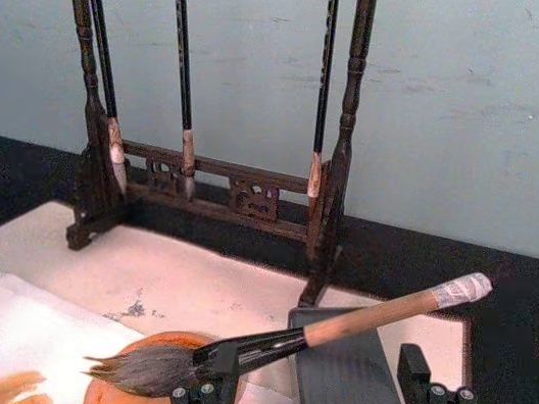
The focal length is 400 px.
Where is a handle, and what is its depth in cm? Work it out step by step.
Location: (472, 287)
Edges: (305, 335), (490, 282)
Apparent size = √((490 - 305)² + (335 - 282)²) = 192 px
Actual size ≈ 11.4 cm
Depth = focal length · actual size / apparent size = 400 · 11.4 / 192 = 23.8 cm
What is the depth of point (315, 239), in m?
0.330
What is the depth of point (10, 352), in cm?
29.8
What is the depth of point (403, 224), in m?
0.509
